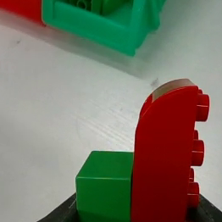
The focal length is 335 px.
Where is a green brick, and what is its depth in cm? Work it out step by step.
Location: (104, 206)
Endpoints: (76, 204), (130, 204)
Span in pixels = 130 − 76 = 54 px
Real span ≈ 2.0 cm
Depth = focal length × real span / span in pixels = 335 × 2.0 / 54 = 12.4 cm
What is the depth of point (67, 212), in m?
0.12
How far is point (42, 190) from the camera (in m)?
0.36
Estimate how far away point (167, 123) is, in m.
0.11
